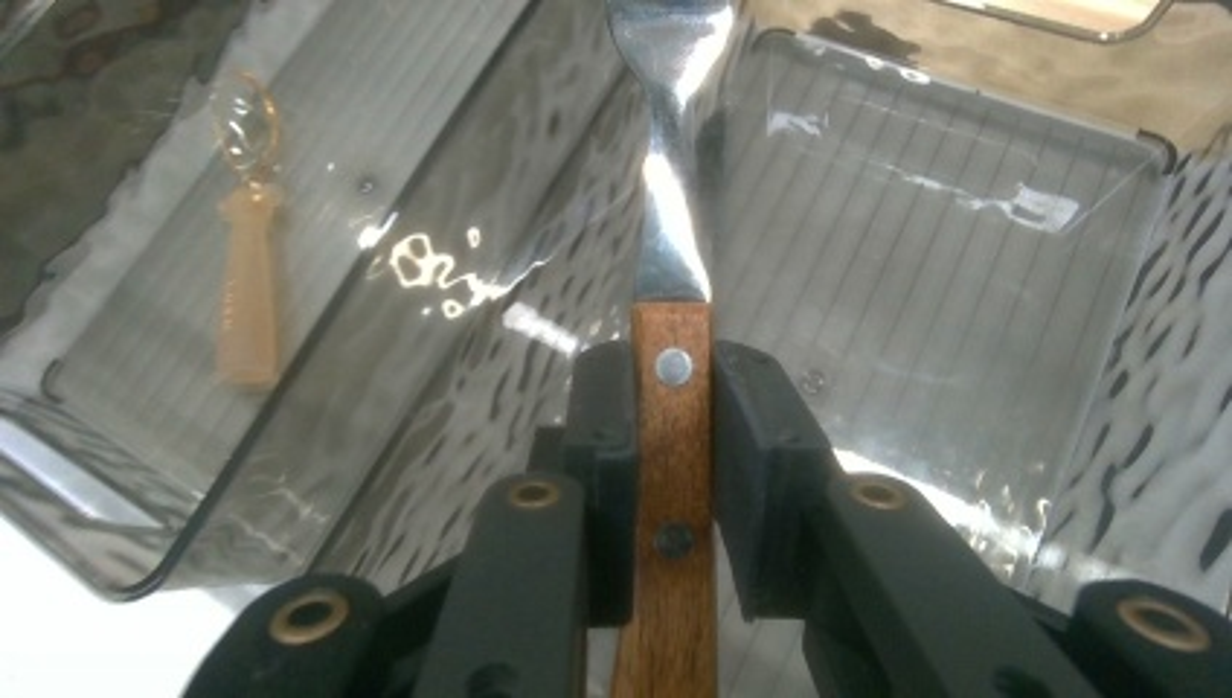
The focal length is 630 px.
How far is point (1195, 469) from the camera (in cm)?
13.4
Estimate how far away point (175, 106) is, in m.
0.247
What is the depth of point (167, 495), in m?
0.204
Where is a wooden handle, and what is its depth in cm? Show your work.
Location: (245, 318)
Endpoints: (226, 287), (272, 288)
Span in the image = √((272 - 226)² + (288 - 287)²) = 46 px
Real span ≈ 1.5 cm
Distance = focal length × real span / span in the image = 630 × 1.5 / 46 = 20.5 cm
